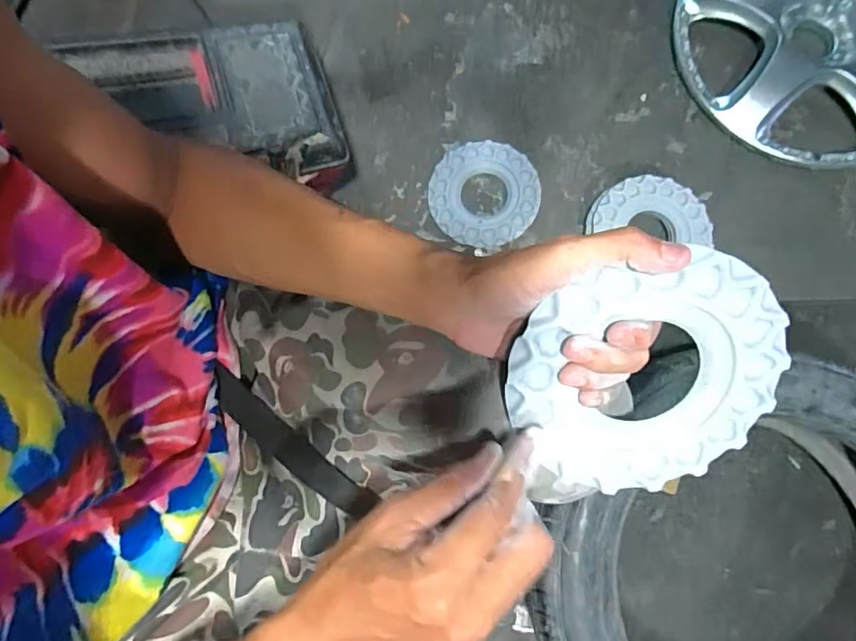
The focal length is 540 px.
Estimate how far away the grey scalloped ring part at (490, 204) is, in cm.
82.4
